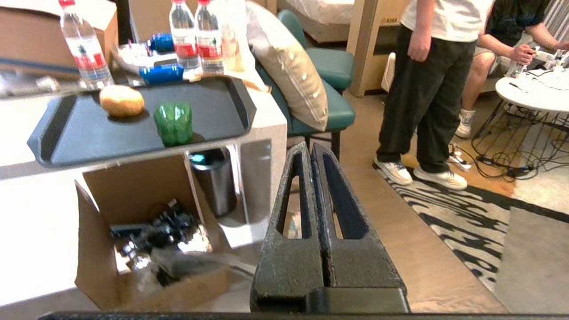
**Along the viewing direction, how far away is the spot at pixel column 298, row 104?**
Somewhere near 3.5 feet.

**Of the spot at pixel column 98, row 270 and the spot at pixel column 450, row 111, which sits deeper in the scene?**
the spot at pixel column 450, row 111

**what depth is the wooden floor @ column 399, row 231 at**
That's 4.9 feet.

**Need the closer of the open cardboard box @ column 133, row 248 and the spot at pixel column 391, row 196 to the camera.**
It looks like the open cardboard box @ column 133, row 248 is nearer.

